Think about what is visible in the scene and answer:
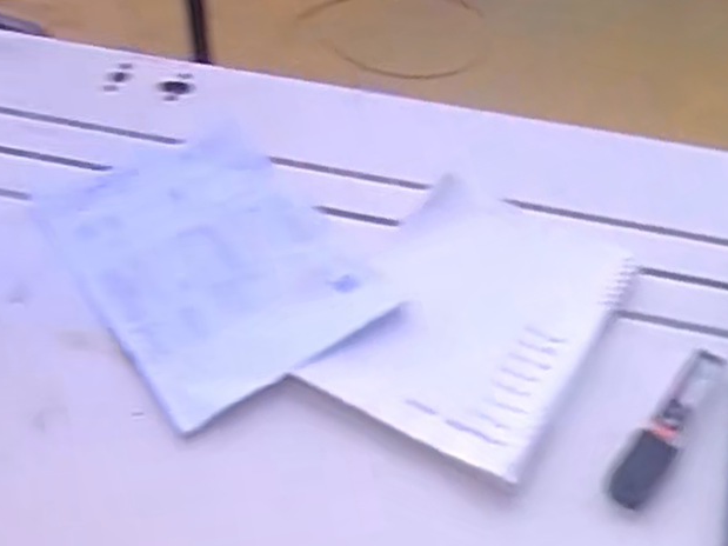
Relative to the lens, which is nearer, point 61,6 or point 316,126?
point 316,126

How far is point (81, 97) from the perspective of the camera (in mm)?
907

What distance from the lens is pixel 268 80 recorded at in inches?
36.99

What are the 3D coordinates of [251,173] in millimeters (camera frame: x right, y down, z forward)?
(-107, -94, 868)

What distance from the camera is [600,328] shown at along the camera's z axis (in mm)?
745

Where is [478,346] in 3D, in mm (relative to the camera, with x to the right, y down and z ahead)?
(89, 57, 715)

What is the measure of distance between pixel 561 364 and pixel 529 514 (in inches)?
5.28

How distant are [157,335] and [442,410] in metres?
0.234

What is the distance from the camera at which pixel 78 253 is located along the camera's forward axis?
30.94 inches

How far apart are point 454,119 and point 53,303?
16.81 inches

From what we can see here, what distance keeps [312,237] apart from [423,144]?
0.566ft

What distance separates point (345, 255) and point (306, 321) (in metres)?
0.082

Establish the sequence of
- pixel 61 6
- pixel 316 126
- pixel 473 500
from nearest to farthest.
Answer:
pixel 473 500 < pixel 316 126 < pixel 61 6

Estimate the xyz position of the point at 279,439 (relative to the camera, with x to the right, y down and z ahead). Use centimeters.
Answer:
(-6.2, 12.1, 67.0)

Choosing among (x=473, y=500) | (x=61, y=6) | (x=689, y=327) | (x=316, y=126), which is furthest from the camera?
(x=61, y=6)

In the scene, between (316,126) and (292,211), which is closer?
(292,211)

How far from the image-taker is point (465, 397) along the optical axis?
692 millimetres

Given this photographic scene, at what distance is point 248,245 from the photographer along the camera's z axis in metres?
0.800

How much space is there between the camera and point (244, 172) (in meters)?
0.869

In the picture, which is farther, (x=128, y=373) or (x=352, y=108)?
(x=352, y=108)

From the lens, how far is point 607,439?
68.2 cm

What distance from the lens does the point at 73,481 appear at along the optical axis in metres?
0.647

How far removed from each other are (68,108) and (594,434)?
58.0 cm
